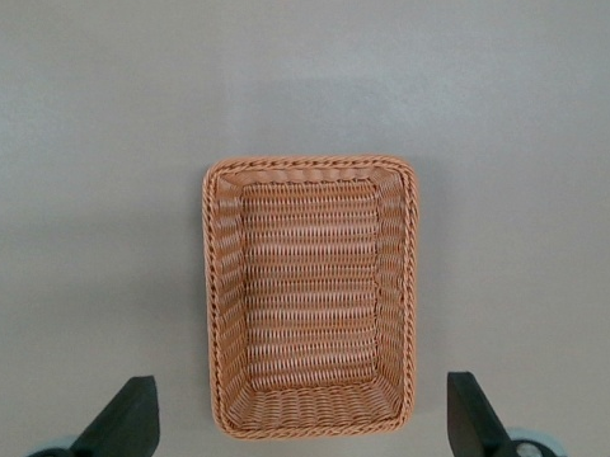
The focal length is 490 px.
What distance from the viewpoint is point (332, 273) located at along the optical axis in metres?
0.625

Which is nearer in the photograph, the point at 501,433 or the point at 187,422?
the point at 501,433

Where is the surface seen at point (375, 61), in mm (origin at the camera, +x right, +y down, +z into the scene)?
(85, -202, 580)

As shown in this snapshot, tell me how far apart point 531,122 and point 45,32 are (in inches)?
23.36

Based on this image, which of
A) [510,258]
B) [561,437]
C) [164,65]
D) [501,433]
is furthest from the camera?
[561,437]

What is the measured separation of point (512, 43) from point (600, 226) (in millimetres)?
262

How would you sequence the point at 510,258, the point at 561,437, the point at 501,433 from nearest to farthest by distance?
the point at 501,433
the point at 510,258
the point at 561,437

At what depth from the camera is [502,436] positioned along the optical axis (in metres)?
0.113

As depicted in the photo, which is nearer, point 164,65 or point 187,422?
point 164,65

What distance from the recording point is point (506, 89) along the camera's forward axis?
584mm

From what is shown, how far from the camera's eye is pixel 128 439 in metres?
0.134

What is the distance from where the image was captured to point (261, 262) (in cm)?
62.2

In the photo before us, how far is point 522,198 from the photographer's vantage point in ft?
1.996

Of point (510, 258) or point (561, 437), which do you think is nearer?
point (510, 258)

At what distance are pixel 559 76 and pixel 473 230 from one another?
219 mm

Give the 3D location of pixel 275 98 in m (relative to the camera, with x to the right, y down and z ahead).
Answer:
(-0.035, -0.157, 0.589)

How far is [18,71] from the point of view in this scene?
1.921 feet

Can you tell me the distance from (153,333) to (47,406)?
16.9 cm

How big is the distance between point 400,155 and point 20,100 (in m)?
0.458

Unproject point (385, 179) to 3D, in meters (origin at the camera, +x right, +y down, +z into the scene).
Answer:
(0.096, -0.058, 0.580)

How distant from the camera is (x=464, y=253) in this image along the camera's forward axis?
0.622 metres

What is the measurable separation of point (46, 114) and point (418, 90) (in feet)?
1.466

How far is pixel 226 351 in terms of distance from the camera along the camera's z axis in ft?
1.978
